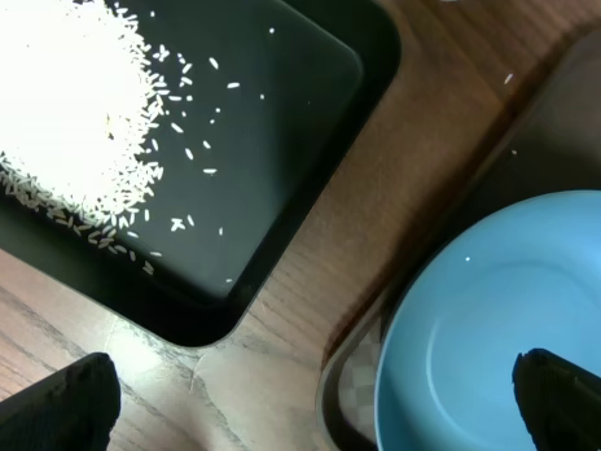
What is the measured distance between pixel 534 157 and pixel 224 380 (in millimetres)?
222

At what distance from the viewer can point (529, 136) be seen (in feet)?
0.784

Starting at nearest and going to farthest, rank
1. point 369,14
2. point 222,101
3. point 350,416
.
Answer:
1. point 369,14
2. point 222,101
3. point 350,416

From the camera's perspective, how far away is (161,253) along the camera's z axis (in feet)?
0.764

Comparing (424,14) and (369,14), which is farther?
(424,14)

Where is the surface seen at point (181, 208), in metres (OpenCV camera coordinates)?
(-0.064, -0.010, 0.231)

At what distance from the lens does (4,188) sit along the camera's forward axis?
0.225 meters

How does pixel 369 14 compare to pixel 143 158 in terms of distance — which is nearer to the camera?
pixel 369 14

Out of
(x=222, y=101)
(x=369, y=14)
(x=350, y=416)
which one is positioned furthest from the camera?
(x=350, y=416)

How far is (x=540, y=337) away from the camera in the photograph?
249 millimetres

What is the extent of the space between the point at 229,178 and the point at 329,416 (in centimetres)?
15.0

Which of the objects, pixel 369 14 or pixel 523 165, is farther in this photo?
pixel 523 165

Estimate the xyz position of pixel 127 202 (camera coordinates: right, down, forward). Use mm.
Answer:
(-93, -12, 229)

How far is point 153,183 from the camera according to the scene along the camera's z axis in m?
0.229

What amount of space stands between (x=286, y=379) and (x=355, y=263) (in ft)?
0.259

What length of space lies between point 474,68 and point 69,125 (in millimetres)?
225

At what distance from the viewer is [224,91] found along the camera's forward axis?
0.227m

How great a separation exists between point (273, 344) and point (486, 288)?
12.9 cm

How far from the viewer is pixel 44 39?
221mm

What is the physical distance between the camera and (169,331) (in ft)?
0.673

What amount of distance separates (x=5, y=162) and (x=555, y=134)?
0.999 feet

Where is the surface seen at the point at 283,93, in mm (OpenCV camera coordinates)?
(-9, -71, 229)

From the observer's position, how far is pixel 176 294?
0.235 m
